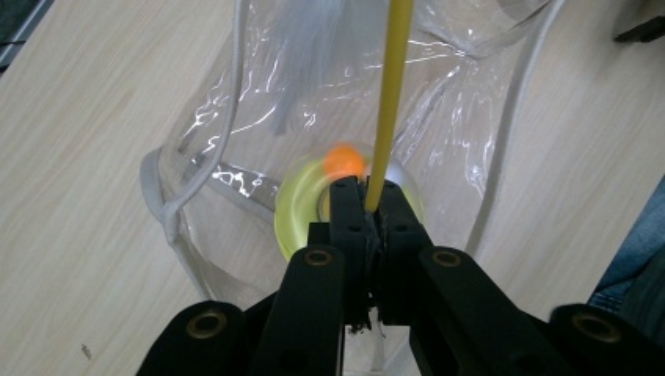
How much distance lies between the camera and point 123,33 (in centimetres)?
33.6

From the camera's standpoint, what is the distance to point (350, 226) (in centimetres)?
9.1

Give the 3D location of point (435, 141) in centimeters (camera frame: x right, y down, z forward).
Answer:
(10.1, -4.6, 33.4)

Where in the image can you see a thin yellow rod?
[389, 101]

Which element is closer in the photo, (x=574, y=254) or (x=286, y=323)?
(x=286, y=323)

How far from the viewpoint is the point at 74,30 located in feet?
1.103

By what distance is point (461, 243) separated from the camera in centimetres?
33.1

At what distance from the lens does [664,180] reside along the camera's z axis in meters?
0.344

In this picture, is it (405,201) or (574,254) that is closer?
(405,201)

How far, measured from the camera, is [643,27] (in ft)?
1.033

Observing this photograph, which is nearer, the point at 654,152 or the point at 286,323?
the point at 286,323

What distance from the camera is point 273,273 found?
329 millimetres

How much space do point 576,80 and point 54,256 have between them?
54.5 cm

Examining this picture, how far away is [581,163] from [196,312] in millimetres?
390

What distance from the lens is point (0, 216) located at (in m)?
0.329

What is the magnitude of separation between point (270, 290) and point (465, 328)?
29.5cm

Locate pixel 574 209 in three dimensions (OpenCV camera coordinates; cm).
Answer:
(24.0, 2.1, 33.5)

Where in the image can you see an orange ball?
(342,162)

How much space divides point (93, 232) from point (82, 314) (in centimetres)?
7.9
